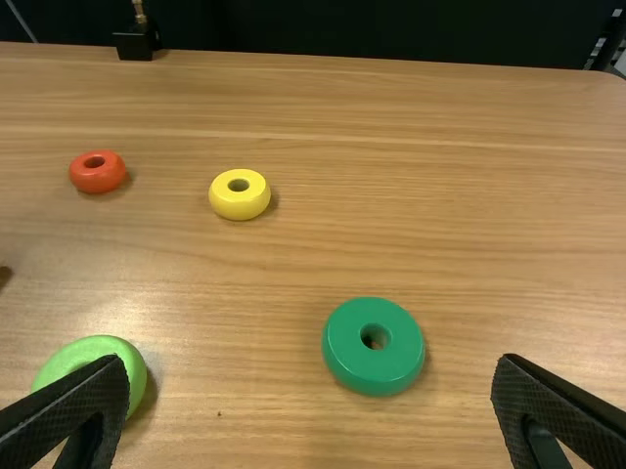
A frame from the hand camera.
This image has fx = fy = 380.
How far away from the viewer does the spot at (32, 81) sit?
46.3cm.
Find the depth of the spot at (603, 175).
36.5cm.
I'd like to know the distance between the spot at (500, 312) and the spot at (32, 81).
56.7cm.
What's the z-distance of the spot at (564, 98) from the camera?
48.4cm.
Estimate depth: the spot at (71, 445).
8.2cm.
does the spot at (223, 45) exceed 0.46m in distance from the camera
Yep.
